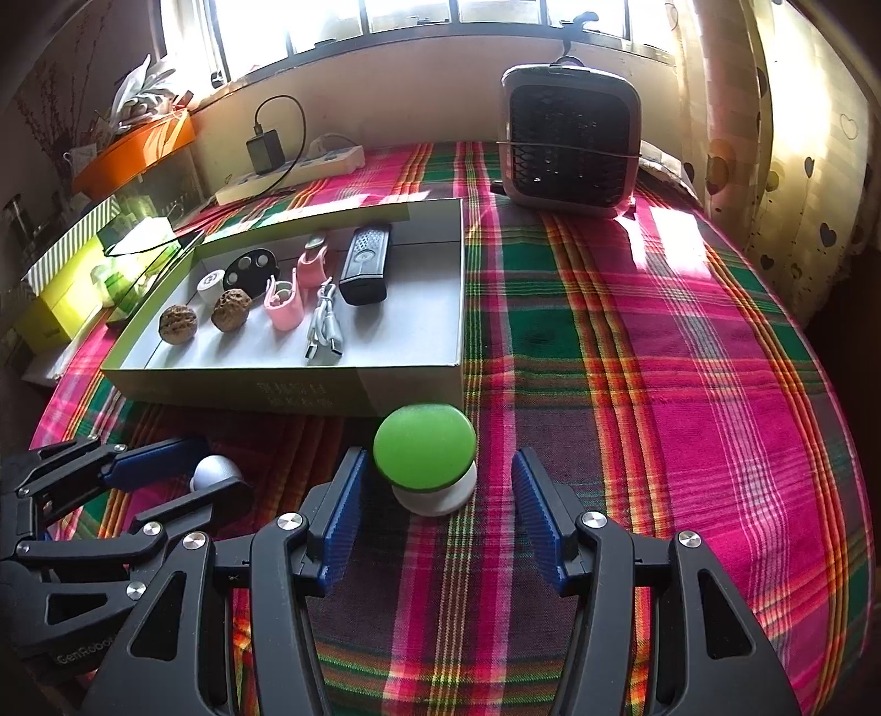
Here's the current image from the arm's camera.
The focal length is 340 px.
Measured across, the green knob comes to 33 mm.
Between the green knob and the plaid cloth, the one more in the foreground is the green knob.
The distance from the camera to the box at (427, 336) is 176 mm.
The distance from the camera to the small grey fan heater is 190 mm.
